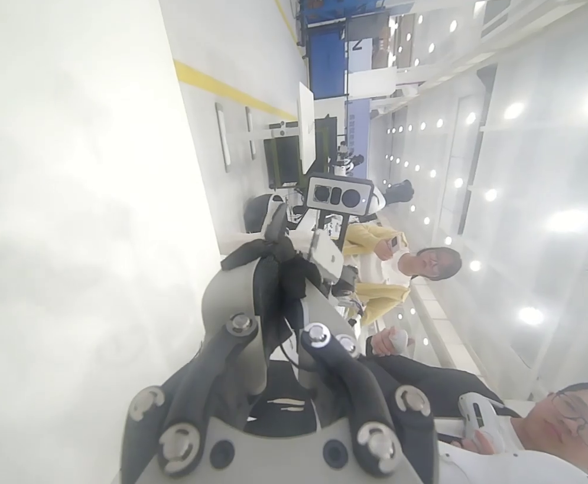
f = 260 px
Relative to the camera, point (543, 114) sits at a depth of 4422mm.
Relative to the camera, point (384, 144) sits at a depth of 7606mm.
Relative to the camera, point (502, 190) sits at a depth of 4976mm.
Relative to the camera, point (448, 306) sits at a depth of 5914mm.
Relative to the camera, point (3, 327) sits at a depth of 204mm.
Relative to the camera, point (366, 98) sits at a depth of 6788mm.
